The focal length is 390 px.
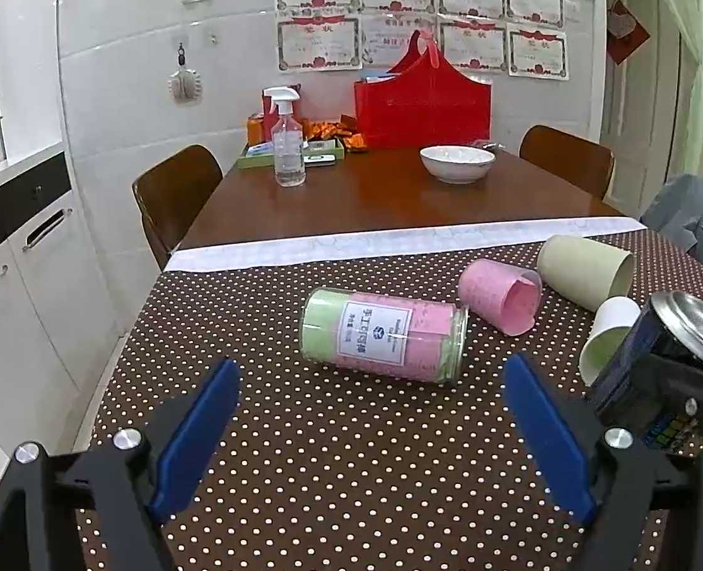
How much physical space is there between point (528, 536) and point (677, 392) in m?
0.149

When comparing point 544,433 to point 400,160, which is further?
point 400,160

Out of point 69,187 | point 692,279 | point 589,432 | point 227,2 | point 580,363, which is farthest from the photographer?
point 69,187

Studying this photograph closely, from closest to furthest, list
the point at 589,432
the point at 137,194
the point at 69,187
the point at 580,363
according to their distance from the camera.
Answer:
the point at 589,432, the point at 580,363, the point at 137,194, the point at 69,187

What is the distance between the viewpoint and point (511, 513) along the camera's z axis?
0.690 ft

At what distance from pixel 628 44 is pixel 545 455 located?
2.623 metres

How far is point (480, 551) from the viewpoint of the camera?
0.191 metres

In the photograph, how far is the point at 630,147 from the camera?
184.8cm

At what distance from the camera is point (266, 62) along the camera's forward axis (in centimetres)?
108.7

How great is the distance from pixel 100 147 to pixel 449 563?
4.934ft

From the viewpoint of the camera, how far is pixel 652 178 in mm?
1777

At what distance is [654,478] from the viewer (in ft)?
0.186

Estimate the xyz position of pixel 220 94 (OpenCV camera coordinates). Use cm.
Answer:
(-43.8, -61.9, 111.7)

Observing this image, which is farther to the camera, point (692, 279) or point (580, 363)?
point (692, 279)

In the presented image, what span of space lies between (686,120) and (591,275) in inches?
85.27

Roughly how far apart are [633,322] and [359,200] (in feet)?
1.774

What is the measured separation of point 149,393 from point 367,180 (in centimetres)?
65.5

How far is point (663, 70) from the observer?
142.6 centimetres

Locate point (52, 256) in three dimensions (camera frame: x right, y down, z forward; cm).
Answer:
(-100.9, -7.5, 101.8)

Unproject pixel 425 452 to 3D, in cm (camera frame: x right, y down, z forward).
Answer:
(5.3, 12.3, 26.3)

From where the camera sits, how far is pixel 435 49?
936 millimetres

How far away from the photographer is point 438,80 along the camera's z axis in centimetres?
99.2

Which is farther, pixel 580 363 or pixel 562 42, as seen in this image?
pixel 562 42
